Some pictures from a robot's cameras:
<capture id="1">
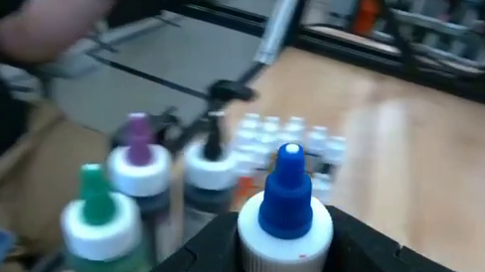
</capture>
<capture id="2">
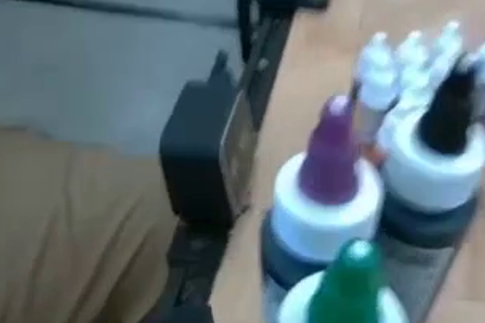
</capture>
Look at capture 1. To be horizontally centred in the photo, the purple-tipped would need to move right.
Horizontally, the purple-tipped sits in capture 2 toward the right.
